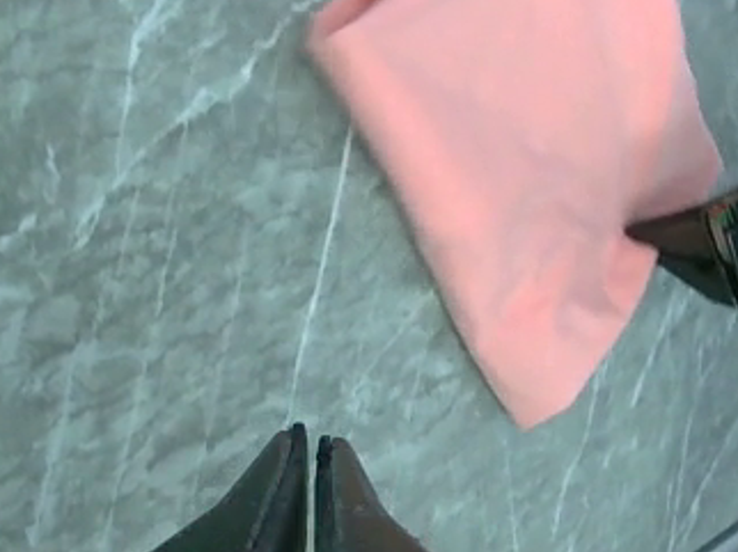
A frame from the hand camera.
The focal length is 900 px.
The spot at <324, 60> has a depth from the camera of 15.1in.
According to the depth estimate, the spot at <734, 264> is 17.6in from the camera.
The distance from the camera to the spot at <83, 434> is 13.0in.
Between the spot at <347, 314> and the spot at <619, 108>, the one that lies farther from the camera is the spot at <619, 108>.
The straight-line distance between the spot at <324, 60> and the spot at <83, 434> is 7.1in.
